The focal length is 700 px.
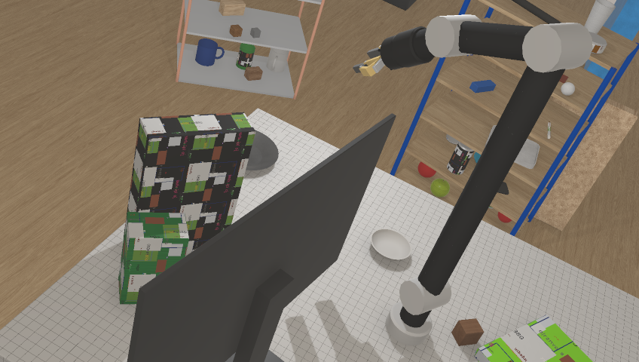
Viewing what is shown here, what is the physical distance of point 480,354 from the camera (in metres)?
1.31

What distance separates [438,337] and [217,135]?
1.880 feet

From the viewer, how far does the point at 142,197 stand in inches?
46.40

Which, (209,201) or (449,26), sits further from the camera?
(209,201)

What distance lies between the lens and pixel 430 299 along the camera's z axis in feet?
4.05

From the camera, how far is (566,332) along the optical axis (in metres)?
1.45

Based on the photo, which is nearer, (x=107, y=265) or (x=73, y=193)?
(x=107, y=265)

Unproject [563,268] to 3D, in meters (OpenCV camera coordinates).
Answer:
(0.559, 0.199, 1.606)

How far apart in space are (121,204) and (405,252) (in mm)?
1177

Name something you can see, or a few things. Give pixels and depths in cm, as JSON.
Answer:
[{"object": "block", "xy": [467, 332], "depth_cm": 131.6}, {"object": "box", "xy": [191, 169], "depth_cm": 118.6}, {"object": "bowl", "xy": [390, 244], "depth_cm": 150.0}]

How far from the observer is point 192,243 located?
4.313 ft

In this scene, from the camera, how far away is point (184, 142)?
3.738 feet

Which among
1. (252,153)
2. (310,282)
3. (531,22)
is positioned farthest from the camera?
(531,22)

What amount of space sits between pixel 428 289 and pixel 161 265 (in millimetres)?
461

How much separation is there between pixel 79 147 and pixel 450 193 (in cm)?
143.2

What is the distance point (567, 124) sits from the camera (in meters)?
2.50

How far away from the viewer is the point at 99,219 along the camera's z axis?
2.23 metres

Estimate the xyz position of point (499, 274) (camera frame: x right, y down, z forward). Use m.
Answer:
(0.393, 0.205, 1.527)
